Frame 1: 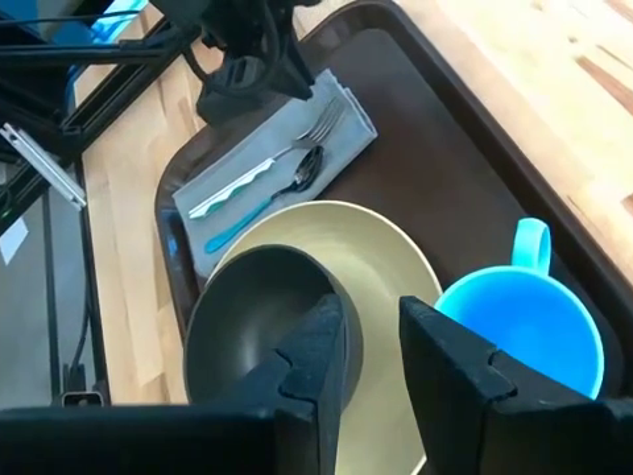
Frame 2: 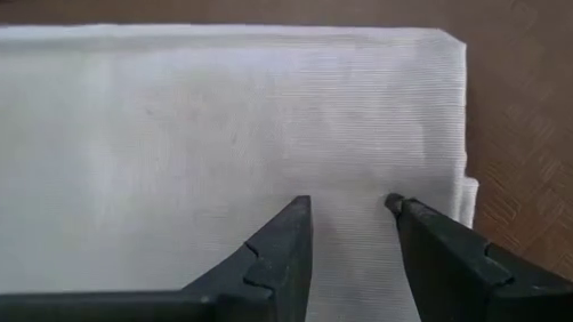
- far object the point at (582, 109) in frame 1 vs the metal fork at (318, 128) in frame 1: The metal fork at (318, 128) in frame 1.
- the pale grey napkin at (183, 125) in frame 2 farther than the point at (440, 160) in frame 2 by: 2.4 centimeters.
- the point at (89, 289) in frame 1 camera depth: 60.4 centimeters.
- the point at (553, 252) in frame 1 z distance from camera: 29.4 centimeters.
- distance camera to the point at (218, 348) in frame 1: 35.9 centimeters.
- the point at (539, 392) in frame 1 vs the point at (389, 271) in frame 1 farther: The point at (389, 271) in frame 1.
